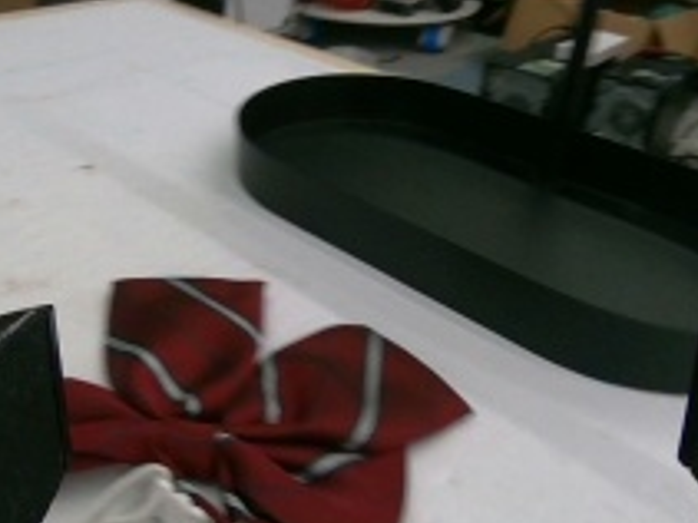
Give a pixel on the tray, and its distance along the optical axis in centimeters. Answer "skip" if you can't see it.
656,349, 26 centimeters

How far is it from the surface at 425,461 over to the surface at 401,239? Round it.
Roughly 11 centimeters

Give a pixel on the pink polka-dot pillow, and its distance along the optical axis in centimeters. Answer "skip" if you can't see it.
skip

